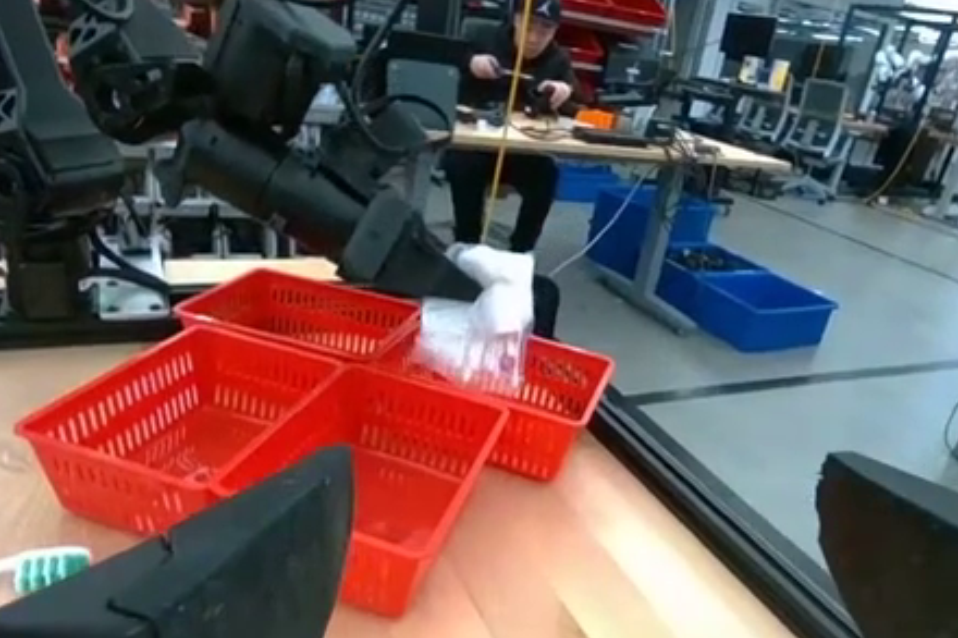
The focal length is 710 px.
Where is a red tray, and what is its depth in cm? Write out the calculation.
Position in the image: (142, 438)
Edges: (58, 495), (305, 353)
Span in the image = √((305 - 58)² + (495 - 353)²) = 285 px
True span ≈ 16.0 cm
Distance from the camera = focal length · true span / span in the image = 710 · 16.0 / 285 = 39.9 cm
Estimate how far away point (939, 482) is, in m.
2.375
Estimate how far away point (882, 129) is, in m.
5.365
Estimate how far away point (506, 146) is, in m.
2.266
